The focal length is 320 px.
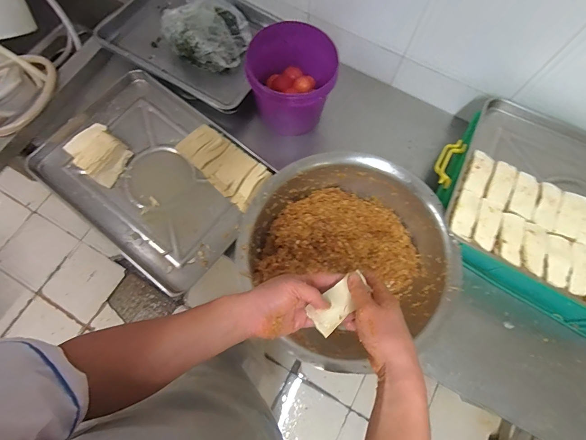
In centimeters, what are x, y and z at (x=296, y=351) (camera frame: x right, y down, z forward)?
(0.7, 25.3, 60.6)

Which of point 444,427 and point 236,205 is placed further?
point 444,427

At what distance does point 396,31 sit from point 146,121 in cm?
71.4

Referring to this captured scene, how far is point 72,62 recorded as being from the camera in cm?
90.4

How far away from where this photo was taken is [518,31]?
2.289 feet

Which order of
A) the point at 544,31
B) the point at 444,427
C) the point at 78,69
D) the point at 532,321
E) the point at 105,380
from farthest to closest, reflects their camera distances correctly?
the point at 444,427 → the point at 78,69 → the point at 532,321 → the point at 544,31 → the point at 105,380

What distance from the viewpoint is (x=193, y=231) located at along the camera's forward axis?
2.658 feet

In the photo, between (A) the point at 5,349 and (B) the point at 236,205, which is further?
(B) the point at 236,205

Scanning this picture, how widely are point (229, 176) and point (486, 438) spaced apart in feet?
4.96

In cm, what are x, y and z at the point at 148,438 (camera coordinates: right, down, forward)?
(-14.6, 22.1, 31.9)

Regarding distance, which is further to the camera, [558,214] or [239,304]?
[558,214]

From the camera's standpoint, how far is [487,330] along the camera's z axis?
2.528ft

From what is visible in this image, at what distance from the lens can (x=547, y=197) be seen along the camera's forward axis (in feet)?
2.36

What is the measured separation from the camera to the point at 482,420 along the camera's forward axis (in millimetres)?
1360

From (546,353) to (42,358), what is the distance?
0.99 meters

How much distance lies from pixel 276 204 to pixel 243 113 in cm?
33.3

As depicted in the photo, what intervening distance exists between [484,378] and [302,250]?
52.7 cm

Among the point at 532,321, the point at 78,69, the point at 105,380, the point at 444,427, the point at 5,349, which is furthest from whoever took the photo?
the point at 444,427

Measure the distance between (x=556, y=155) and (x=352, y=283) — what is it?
705mm

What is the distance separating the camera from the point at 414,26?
30.89 inches

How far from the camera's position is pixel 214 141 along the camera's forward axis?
840 mm

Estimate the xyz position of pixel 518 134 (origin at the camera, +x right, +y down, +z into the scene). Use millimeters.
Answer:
(569, -216, 798)

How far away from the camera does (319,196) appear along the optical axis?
2.594ft
